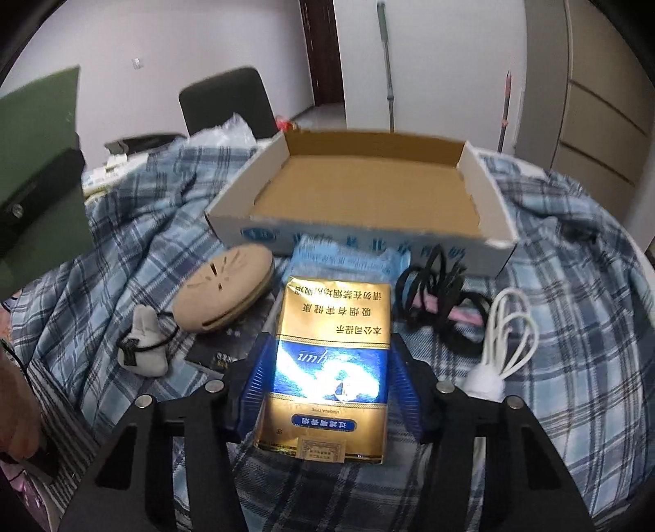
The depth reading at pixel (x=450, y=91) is 88.2 cm.
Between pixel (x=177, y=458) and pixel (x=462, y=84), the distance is 146.9 cm.
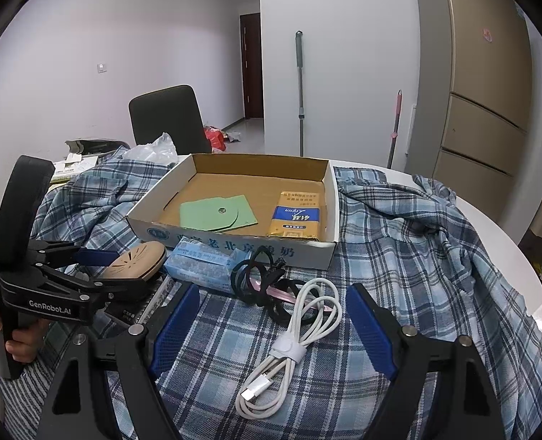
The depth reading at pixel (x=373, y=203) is 29.5 cm.
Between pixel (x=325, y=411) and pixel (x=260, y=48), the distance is 431.9 cm.
